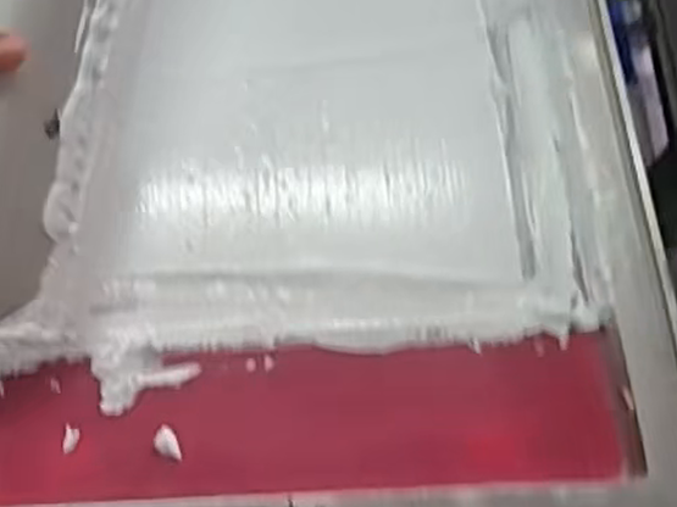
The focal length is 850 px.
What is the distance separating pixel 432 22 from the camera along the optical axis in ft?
1.993

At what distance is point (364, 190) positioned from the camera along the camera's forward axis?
0.566 m

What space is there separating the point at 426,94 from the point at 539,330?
0.559ft

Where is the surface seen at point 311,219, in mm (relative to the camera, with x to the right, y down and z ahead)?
(-19, -23, 557)

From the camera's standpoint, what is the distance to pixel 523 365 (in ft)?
1.845

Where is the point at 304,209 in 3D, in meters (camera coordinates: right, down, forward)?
(-0.024, -0.030, 0.558)

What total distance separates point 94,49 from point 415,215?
0.780 ft

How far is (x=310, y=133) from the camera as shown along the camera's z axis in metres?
0.570

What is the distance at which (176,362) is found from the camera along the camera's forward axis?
519 mm

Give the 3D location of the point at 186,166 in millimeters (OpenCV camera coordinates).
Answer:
(-101, -58, 546)

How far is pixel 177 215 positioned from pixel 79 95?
12.6cm

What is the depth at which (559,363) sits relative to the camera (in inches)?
22.15

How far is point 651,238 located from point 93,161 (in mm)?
345

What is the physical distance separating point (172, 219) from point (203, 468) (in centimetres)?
15.3

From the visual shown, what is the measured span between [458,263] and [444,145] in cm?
8.2

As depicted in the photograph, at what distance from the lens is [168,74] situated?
549 mm

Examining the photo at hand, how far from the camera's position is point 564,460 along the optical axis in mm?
555

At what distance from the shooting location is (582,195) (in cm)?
57.8
